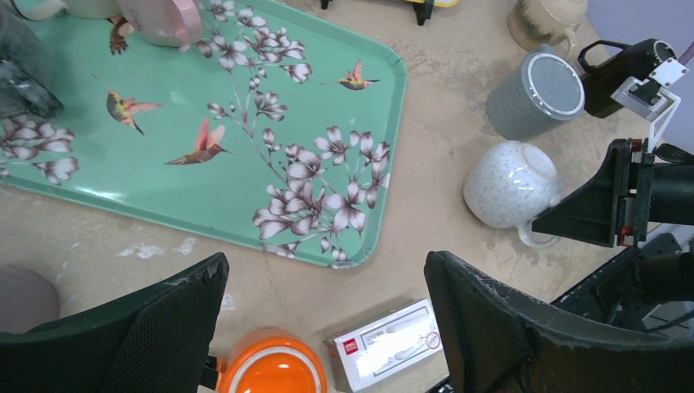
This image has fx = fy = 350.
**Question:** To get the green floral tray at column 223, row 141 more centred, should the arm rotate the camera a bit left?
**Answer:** yes

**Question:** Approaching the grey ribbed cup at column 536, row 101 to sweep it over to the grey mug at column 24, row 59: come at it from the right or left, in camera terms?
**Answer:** right

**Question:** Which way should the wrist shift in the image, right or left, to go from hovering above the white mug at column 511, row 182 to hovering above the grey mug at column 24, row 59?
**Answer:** left

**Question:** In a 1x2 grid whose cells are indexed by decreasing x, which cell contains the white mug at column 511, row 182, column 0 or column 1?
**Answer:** column 0

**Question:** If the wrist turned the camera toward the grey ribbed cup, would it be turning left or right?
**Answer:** right

